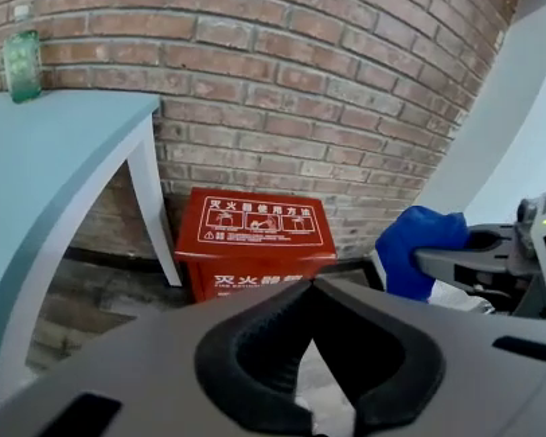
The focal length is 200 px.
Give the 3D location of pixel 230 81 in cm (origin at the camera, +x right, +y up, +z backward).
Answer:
(-10.3, 28.9, -38.1)

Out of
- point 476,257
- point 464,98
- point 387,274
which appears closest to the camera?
point 476,257

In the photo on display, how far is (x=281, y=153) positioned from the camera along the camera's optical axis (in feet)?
1.728

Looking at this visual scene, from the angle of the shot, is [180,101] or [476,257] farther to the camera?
[180,101]

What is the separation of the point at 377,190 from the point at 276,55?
55.6cm

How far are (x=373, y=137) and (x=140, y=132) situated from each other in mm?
581

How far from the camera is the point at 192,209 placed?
1.573ft

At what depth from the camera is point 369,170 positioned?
1.954 feet

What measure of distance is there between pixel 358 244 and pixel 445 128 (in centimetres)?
63.2

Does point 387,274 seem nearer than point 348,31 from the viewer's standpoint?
Yes

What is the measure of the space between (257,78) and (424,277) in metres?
0.463

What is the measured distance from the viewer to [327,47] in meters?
0.331

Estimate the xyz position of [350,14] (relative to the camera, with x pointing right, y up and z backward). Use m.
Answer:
(0.144, 0.425, -0.274)

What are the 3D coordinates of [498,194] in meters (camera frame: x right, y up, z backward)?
(0.765, 0.048, -0.441)

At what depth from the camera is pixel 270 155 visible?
0.529 m

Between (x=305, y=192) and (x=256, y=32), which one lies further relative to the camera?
(x=305, y=192)

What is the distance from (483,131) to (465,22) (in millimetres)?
354

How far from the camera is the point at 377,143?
0.522 m

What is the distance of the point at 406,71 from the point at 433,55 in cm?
10.1

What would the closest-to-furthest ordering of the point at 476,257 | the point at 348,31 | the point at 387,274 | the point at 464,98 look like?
1. the point at 476,257
2. the point at 387,274
3. the point at 348,31
4. the point at 464,98

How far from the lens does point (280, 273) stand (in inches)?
20.42

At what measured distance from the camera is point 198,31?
0.300 metres

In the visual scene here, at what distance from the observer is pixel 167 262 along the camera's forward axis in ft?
2.370
